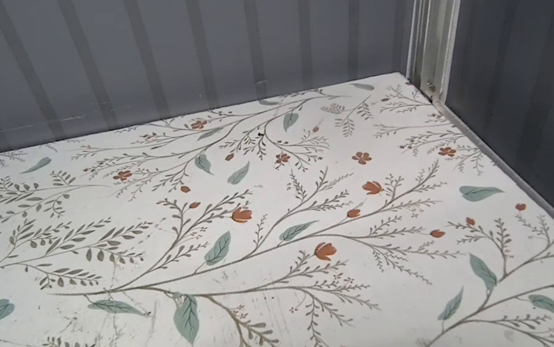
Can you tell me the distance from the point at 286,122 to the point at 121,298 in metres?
0.223

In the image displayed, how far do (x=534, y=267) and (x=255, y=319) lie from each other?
0.592 feet

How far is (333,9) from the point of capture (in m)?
0.459

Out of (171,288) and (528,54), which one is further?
(528,54)

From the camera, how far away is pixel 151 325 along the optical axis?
0.832 feet

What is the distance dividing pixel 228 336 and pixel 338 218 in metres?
0.116

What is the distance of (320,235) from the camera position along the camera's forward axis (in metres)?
0.295

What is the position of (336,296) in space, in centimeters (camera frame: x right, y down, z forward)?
(3.8, 7.3, 25.2)

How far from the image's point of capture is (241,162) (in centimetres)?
37.7

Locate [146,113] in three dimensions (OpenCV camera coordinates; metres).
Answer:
(-0.144, -0.061, 0.483)

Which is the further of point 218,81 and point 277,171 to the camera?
point 218,81

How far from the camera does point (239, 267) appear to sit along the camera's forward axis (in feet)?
0.922

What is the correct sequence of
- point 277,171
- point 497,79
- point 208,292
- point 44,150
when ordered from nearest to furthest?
point 208,292 < point 277,171 < point 497,79 < point 44,150

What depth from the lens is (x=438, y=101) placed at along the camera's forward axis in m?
0.492

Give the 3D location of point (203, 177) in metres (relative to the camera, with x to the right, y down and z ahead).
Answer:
(-0.063, 0.005, 0.365)

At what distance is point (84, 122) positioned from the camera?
475 millimetres

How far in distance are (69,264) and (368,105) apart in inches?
11.90

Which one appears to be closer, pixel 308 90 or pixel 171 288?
pixel 171 288

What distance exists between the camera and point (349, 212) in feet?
1.015

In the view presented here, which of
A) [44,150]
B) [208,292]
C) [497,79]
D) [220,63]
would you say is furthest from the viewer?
[220,63]

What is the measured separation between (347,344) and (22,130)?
41.4 cm

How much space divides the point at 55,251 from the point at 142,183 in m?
0.084

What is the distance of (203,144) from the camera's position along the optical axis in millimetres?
405
